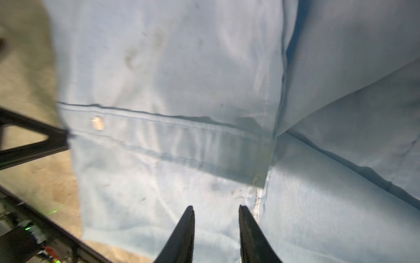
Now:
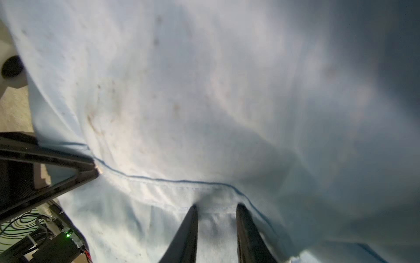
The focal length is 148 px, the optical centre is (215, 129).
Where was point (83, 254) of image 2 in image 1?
[44, 251]
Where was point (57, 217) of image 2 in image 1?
[12, 210]
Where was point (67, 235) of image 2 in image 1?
[27, 228]
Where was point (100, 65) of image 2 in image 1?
[147, 19]
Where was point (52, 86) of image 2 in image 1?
[90, 36]
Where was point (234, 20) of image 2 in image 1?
out of view
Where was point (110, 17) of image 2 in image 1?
out of view
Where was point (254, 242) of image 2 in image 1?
on the gripper
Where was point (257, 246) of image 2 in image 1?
on the gripper
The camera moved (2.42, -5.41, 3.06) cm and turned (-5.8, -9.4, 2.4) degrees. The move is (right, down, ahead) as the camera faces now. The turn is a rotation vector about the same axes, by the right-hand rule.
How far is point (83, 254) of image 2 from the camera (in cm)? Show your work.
In image 1: (44, 251)
Lens distortion: small, but non-square pixels can throw off triangulation
Depth ~ 32.0 cm
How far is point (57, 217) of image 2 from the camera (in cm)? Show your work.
In image 1: (12, 210)
Lens distortion: small, but non-square pixels can throw off triangulation
Depth ~ 33.4 cm
